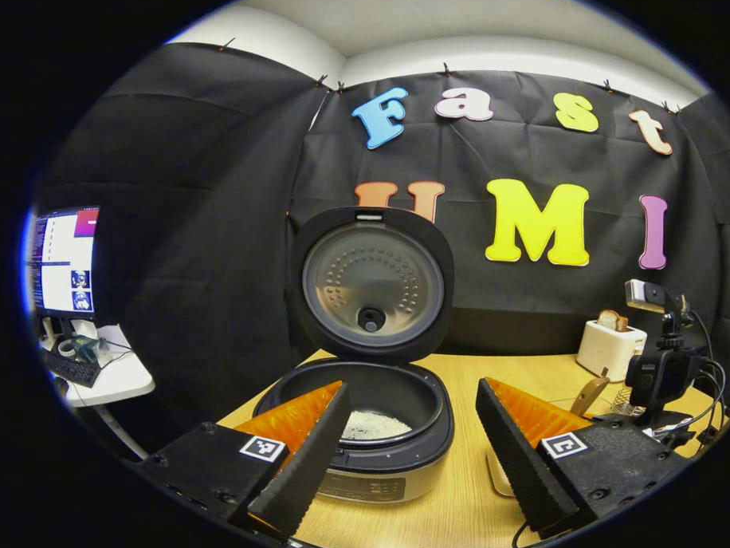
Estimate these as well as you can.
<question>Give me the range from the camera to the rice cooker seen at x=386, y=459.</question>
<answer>5.8 inches.</answer>
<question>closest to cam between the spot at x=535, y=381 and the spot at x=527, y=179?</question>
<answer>The spot at x=535, y=381.</answer>
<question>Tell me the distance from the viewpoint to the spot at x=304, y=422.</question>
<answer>3.8 inches.</answer>
